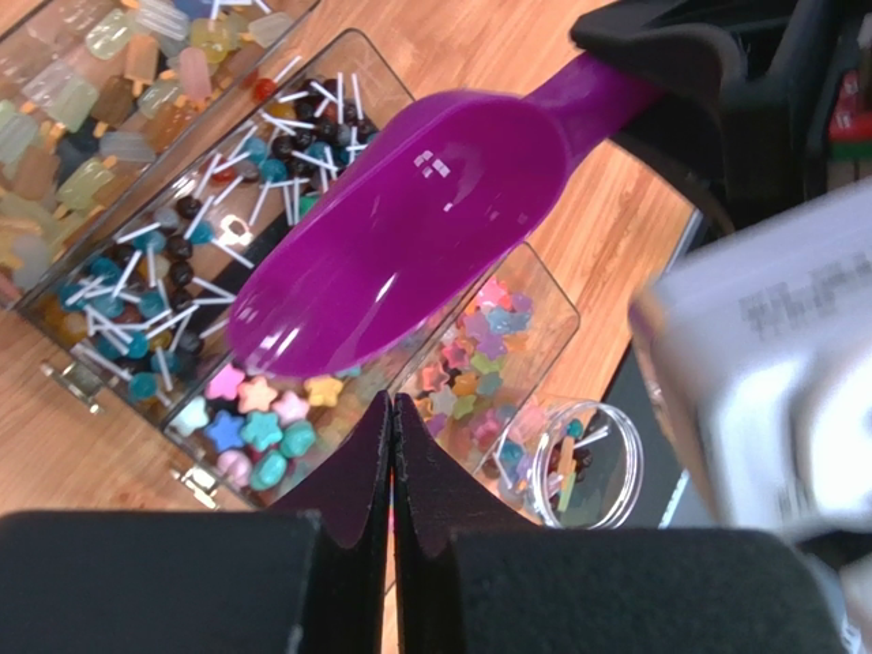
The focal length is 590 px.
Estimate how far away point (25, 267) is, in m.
0.29
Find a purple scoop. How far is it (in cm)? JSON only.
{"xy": [448, 190], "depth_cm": 18.8}
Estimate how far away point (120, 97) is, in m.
0.32
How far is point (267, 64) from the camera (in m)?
0.36
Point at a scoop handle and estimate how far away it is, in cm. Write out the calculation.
Pixel: (590, 96)
Endpoints: (564, 67), (617, 130)
Size in pixels = √((617 - 564)² + (130 - 67)²) = 82 px
Physical size ≈ 2.7 cm
Distance from the camera = focal length · physical size / size in pixels = 590 · 2.7 / 82 = 19.4 cm
